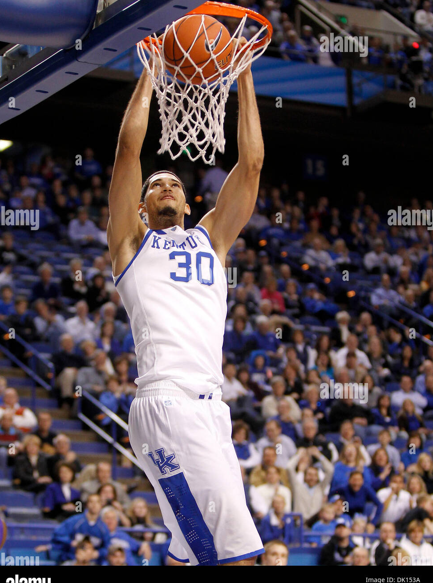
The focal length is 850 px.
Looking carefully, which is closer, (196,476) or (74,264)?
(196,476)

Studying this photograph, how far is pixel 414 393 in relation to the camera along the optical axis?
1017 centimetres

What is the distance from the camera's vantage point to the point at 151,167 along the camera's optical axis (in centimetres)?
1280

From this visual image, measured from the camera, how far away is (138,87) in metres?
3.70

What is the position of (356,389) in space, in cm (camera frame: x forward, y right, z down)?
(966, 159, 112)

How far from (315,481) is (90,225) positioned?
4291 mm

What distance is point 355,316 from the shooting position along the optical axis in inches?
452

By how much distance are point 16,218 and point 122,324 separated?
7.18 feet

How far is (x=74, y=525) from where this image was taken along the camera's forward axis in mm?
6769

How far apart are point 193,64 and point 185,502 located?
197cm

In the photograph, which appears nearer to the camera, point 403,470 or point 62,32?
point 62,32

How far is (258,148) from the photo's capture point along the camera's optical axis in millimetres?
3835

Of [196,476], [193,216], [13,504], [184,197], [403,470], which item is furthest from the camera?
[193,216]

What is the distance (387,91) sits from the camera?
1245 cm

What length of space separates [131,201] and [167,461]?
108 cm

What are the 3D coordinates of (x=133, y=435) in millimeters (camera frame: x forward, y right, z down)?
(3411, -334, 581)

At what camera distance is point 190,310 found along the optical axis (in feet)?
11.5

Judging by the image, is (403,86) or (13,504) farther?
(403,86)

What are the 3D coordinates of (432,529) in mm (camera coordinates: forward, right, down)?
(8198, 2095, 2313)

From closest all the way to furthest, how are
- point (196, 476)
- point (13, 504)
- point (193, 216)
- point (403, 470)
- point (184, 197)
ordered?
point (196, 476)
point (184, 197)
point (13, 504)
point (403, 470)
point (193, 216)

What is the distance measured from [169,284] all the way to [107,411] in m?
4.92

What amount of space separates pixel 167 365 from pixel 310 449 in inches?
207

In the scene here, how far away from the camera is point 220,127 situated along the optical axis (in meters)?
4.09
